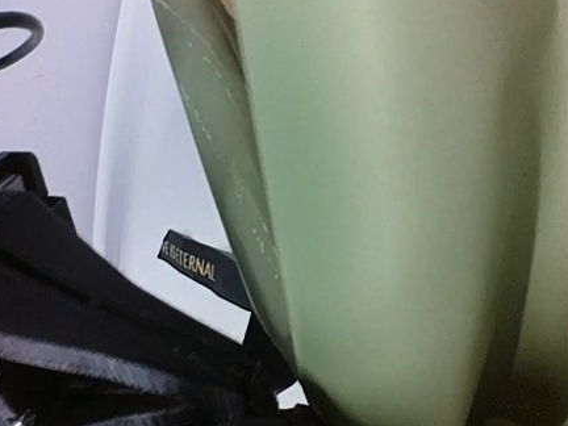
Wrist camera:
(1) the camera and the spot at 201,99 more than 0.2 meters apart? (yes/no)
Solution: No
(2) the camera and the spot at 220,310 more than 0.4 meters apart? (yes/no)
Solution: No
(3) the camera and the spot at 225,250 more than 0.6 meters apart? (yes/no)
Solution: No
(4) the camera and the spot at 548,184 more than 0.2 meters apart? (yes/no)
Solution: No
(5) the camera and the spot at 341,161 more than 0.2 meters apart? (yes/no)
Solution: No
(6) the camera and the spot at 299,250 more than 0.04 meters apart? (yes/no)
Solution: Yes
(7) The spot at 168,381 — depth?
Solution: 0.085 meters
